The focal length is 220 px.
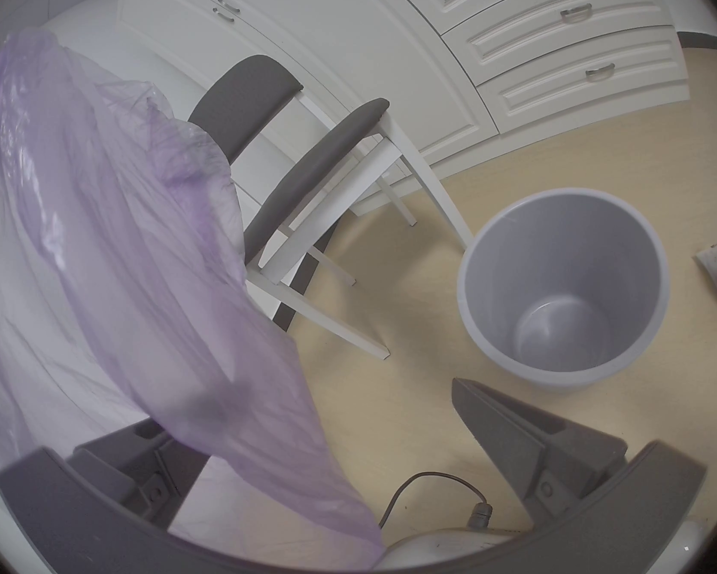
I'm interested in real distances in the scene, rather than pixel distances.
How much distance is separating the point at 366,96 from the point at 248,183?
602 mm

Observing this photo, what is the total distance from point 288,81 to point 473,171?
0.690 m

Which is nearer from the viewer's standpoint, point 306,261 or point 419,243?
point 419,243

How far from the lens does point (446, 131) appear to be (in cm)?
63.5

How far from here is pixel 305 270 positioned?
1.179 meters

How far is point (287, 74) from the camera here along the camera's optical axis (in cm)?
43.7

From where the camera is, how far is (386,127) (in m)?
0.289

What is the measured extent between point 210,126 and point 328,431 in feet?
3.033

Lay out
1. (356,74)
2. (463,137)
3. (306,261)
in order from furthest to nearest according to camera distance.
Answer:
(306,261) → (463,137) → (356,74)

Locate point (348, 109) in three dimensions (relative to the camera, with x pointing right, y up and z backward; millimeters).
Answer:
(-28, 636, -659)

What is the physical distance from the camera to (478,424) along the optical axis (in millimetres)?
72

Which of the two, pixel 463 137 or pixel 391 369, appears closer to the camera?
pixel 391 369

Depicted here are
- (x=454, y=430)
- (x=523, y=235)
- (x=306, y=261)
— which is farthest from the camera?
(x=306, y=261)

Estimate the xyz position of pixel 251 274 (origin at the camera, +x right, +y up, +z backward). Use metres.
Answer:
(-0.186, 0.021, -0.362)

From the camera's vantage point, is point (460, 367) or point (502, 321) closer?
point (502, 321)

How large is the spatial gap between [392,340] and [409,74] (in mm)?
798

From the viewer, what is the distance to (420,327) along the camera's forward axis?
0.554 meters

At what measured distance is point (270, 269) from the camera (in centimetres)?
36.4

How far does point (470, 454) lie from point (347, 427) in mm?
318

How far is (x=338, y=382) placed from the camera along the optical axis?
644 millimetres

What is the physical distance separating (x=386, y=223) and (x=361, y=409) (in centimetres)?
74.0

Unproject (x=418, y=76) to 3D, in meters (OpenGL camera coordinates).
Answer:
(0.193, 0.635, -0.500)

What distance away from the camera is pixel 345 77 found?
21.81 inches
